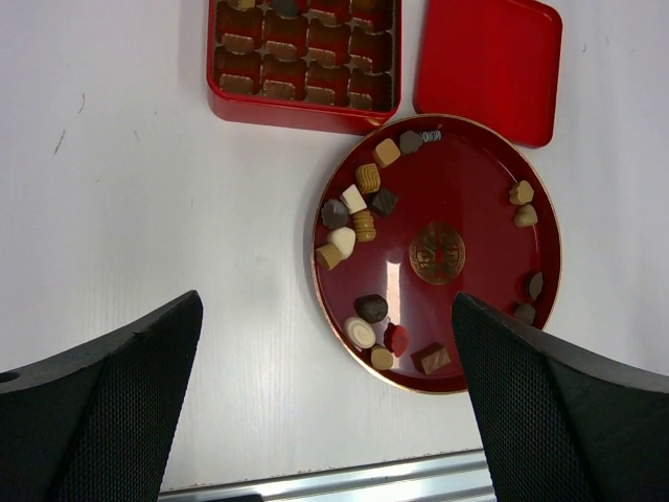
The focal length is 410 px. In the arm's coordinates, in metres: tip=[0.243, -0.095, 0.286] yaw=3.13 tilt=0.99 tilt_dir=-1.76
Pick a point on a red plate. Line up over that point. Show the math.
Red plate: at (454, 183)
Going straight down, the gripper lands at: (258, 294)
Offset right in the picture ≈ 0.221 m
Offset up in the picture ≈ 0.127 m
Picture right, in the arm's axes = (cos(yaw), sin(yaw)) = (cos(3.13), sin(3.13)) = (-1.000, 0.012)
Picture up, in the arm's axes = (-sin(yaw), cos(yaw)) = (-0.012, -1.000)
Move = offset right * picture right + offset up * picture up = 0.221 * (-1.000, 0.012) + 0.127 * (-0.012, -1.000) = (-0.223, -0.124) m
Target = tip + move = (0.243, -0.095) + (-0.223, -0.124) = (0.020, -0.219) m
Length of the move = sqrt((-0.223)^2 + (-0.124)^2) = 0.255 m
Lined up to begin with (within 0.02 m)? 0.255 >= 0.02, so no
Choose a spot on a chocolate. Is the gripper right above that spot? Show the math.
Chocolate: at (370, 307)
Going straight down, the gripper lands at: (258, 294)
Offset right in the picture ≈ 0.112 m
Offset up in the picture ≈ -0.014 m
Picture right, in the arm's axes = (cos(yaw), sin(yaw)) = (cos(3.13), sin(3.13)) = (-1.000, 0.012)
Picture up, in the arm's axes = (-sin(yaw), cos(yaw)) = (-0.012, -1.000)
Move = offset right * picture right + offset up * picture up = 0.112 * (-1.000, 0.012) + (-0.014) * (-0.012, -1.000) = (-0.112, 0.015) m
Target = tip + move = (0.243, -0.095) + (-0.112, 0.015) = (0.131, -0.080) m
Length of the move = sqrt((-0.112)^2 + 0.015^2) = 0.113 m
Lined up (within 0.02 m)? 0.113 >= 0.02, so no
